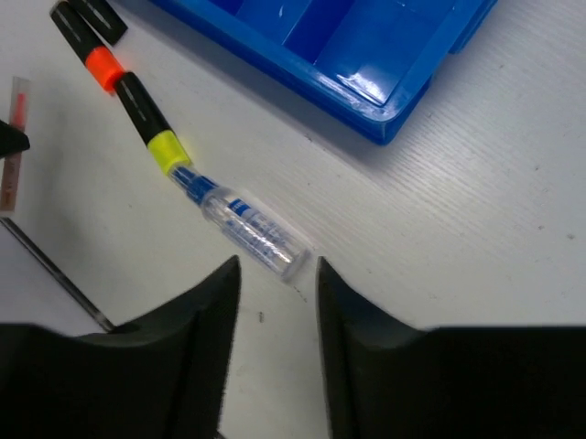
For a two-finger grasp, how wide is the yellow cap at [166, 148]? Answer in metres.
Approx. 0.025 m
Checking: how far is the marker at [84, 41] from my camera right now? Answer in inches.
Approx. 12.8 in
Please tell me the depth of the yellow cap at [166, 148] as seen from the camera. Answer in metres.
Approx. 0.304 m
